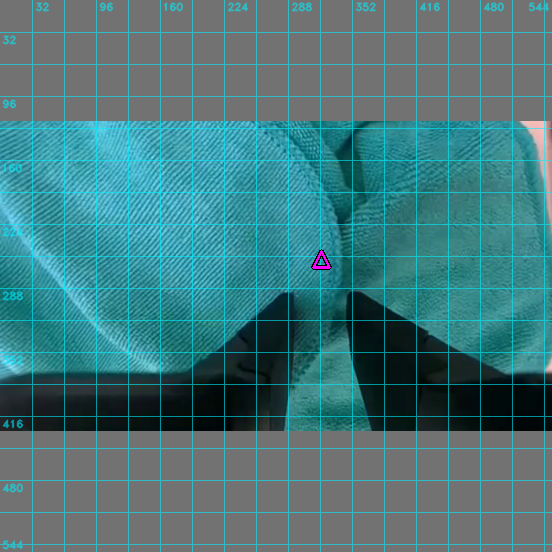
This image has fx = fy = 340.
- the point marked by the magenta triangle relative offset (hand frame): Left by 0.002 m, up by 0.019 m, back by 0.002 m
